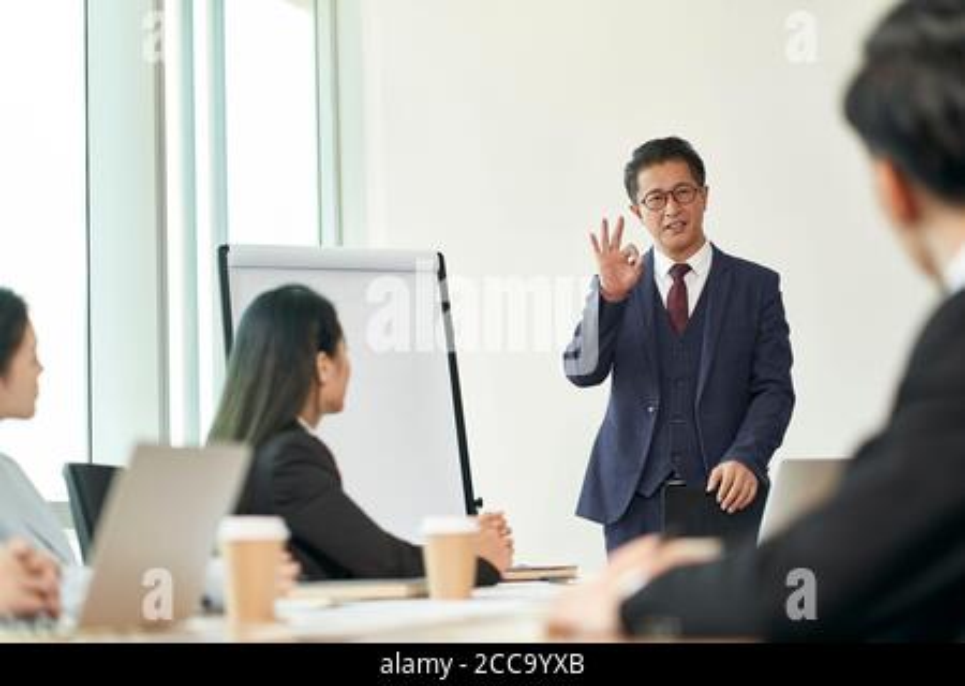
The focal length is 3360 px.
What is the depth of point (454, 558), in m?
5.145
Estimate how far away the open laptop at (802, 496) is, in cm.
509.4
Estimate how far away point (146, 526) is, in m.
4.544
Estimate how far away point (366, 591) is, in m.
5.164
